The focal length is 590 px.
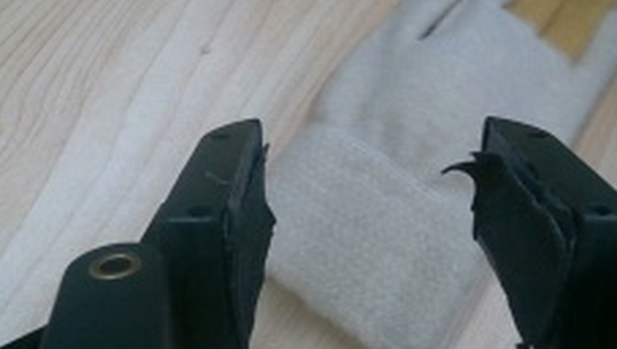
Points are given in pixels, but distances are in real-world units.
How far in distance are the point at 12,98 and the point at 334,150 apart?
0.117 meters

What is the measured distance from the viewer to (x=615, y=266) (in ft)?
0.253

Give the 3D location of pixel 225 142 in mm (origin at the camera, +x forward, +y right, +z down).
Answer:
(104, -14, -6)

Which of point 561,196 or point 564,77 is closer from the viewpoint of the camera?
point 561,196

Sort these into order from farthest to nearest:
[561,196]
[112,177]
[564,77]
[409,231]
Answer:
[564,77] > [112,177] > [409,231] > [561,196]

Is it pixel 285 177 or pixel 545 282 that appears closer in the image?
pixel 545 282

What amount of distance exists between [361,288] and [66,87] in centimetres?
12.9

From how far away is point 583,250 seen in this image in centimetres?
7.6

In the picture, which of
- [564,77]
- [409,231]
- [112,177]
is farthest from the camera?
[564,77]

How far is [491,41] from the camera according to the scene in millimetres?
213

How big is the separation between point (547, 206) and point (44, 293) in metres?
0.155

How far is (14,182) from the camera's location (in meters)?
0.197

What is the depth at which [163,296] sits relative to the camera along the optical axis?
0.070 meters

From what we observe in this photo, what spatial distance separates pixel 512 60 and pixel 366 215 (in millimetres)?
85

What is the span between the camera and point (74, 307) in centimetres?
6.8

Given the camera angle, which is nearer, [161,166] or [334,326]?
[334,326]

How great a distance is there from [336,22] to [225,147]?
15.2 cm

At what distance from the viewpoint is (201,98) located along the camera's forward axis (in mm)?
218

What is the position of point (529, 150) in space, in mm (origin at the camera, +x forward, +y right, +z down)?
(96, 37, -4)

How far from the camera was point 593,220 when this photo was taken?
75mm

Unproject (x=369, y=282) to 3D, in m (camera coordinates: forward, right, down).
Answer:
(0.173, 0.018, 0.032)

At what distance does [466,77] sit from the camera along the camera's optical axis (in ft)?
0.660
